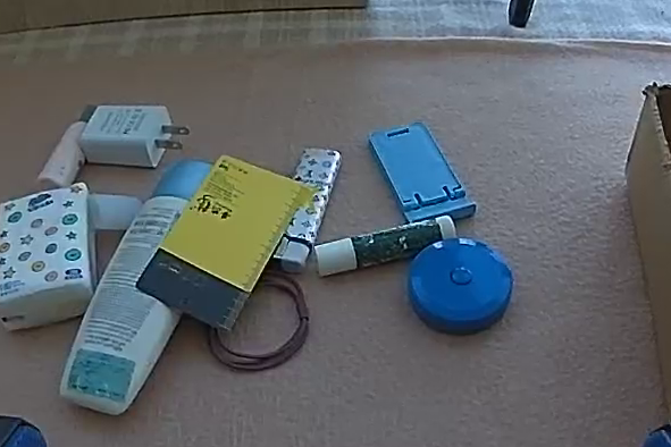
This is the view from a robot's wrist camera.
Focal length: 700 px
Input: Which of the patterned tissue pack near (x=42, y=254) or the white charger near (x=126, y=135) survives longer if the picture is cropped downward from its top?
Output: the patterned tissue pack
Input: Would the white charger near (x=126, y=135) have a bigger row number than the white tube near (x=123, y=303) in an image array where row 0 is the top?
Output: no
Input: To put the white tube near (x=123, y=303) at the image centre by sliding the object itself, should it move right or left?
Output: right
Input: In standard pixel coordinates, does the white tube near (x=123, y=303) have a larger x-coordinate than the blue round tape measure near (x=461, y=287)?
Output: no
